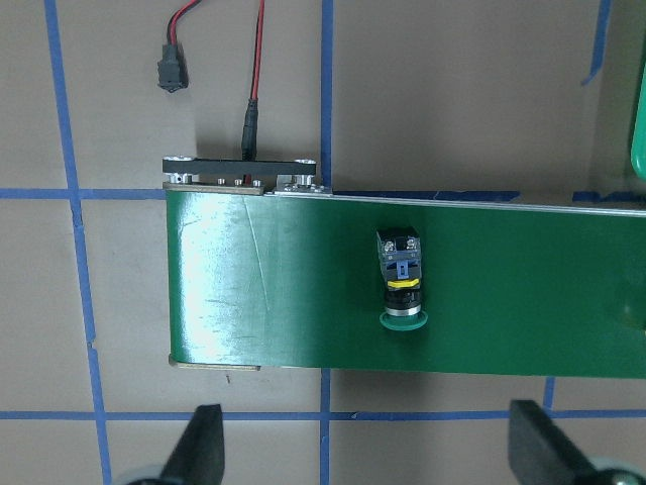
- Need to know if the point at 572,306 is further from the camera than the point at 66,362. Write 1 for yes and 0 for no.
- 0
- Out of the point at 318,85 and the point at 3,434, which is closer in?
- the point at 318,85
- The point at 618,101 — depth?
- roughly 43.0cm
- quick q: the point at 196,334 under 80cm from the cam? Write 1 for yes and 0 for no.
- 1
- How far off is the point at 388,98 from whoever took this picture?
- roughly 42.6cm
